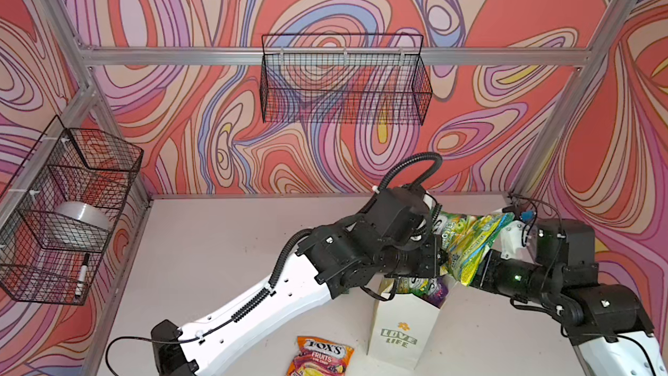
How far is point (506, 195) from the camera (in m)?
1.292
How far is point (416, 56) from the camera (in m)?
0.909
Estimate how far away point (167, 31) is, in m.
0.900
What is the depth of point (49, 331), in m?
0.830
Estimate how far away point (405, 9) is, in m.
0.879
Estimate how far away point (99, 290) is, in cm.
101.4
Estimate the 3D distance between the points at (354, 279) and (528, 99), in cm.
87.6
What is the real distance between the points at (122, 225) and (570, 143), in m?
1.279
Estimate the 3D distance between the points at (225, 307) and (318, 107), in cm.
75.2
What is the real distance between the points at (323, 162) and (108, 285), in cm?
70.4
